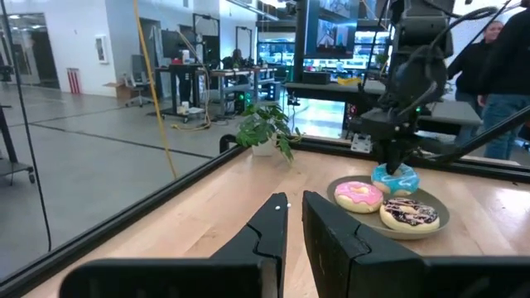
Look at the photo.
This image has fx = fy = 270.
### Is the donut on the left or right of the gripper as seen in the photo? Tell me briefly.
Hmm, right.

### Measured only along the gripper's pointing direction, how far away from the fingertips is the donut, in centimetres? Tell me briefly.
32.8 centimeters ahead.

